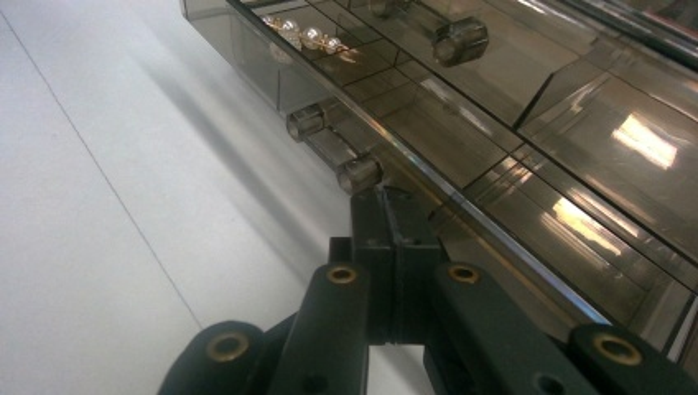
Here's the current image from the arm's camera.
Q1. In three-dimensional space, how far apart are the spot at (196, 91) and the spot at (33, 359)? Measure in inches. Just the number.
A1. 5.3

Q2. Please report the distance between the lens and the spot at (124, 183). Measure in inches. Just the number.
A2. 5.9

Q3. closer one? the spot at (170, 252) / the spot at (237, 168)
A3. spot at (170, 252)

